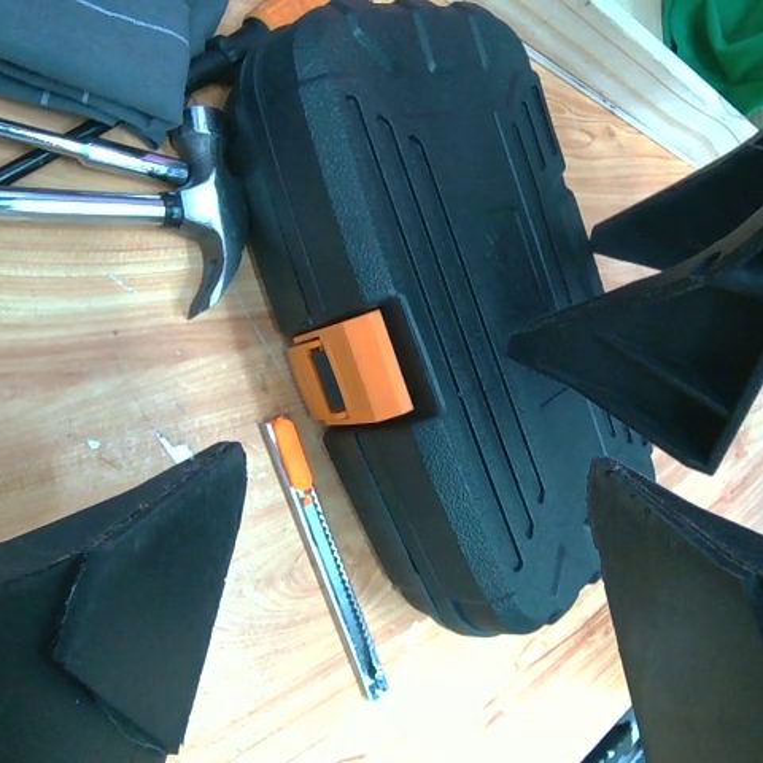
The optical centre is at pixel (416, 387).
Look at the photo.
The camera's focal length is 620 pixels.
Express the orange slider's location in a fingertip-centered frame whose axes match the camera (x right, y down, z forward). Units: meters.
Answer:
(-0.036, 0.048, 0.098)
